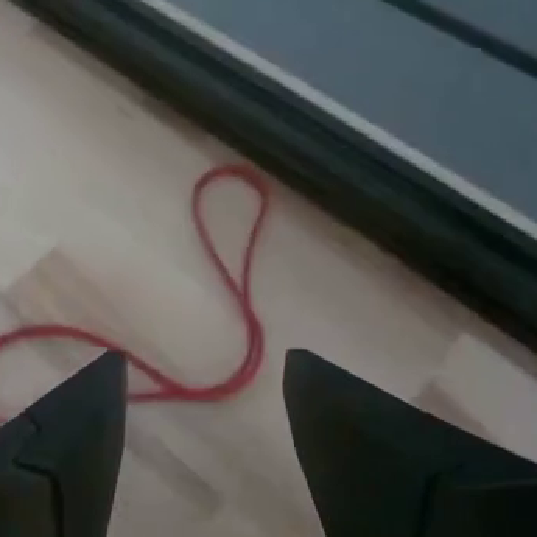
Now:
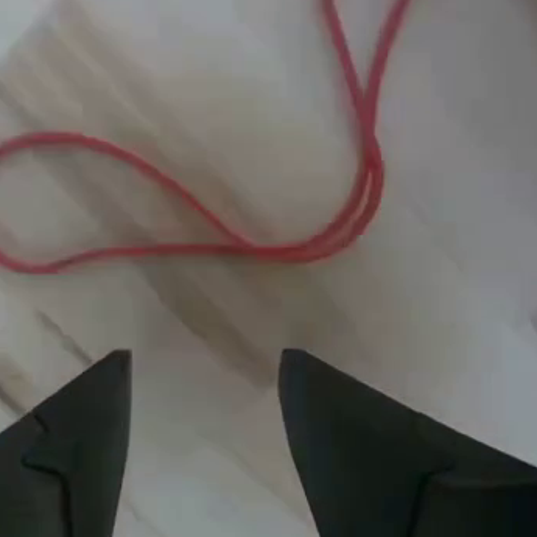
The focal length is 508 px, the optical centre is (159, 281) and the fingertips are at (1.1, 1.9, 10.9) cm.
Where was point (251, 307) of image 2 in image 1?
[189, 440]
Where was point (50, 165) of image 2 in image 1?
[37, 347]
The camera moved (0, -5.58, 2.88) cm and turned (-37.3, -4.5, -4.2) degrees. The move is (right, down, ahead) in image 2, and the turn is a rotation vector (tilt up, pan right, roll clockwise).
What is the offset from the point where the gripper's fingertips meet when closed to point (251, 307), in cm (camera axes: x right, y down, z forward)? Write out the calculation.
In image 1: (189, 440)
Lens distortion: small
Without the rotation = (189, 440) rotated by (37.3, 4.5, 4.2) degrees = (232, 100)
Disparity in y = 100 - 307 = -207 px
Pixels from centre = 100 - 281 = -181 px
Depth = (focal length × move down - pixels from centre × move ahead) / disparity = (508 × (-5.58) - (-181) × 2.88) / (-207) = (-2834.64 - (-521.28)) / (-207) = -2313.36 / (-207) = 11.2 cm
Right of the camera = (x - centre x) × depth / focal length = (251 - 159) × 11.2 / 508 = 2.0 cm
Down from the camera = (y - centre y) × depth / focal length = (307 - 281) × 11.2 / 508 = 0.6 cm
From the fingertips = (right, down, depth) - fingertips = (2.0, 0.6, 11.2) - (1.1, 1.9, 10.9) = (0.9, -1.3, 0.3) cm
Would the fingertips close on that exact spot? maybe
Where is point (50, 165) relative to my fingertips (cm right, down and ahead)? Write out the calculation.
In image 1: (37, 347)
Lens distortion: small
Without the rotation = (37, 347) rotated by (37.3, 4.5, 4.2) degrees = (74, -19)
Disparity in y = -19 - 165 = -184 px
Pixels from centre = -19 - 281 = -300 px
Depth = (focal length × move down - pixels from centre × move ahead) / disparity = (508 × (-5.58) - (-300) × 2.88) / (-184) = (-2834.64 - (-864)) / (-184) = -1970.64 / (-184) = 10.7 cm
Right of the camera = (x - centre x) × depth / focal length = (50 - 159) × 10.7 / 508 = -2.3 cm
Down from the camera = (y - centre y) × depth / focal length = (165 - 281) × 10.7 / 508 = -2.4 cm
From the fingertips = (right, down, depth) - fingertips = (-2.3, -2.4, 10.7) - (1.1, 1.9, 10.9) = (-3.4, -4.3, -0.2) cm
Would the fingertips close on that exact spot? no
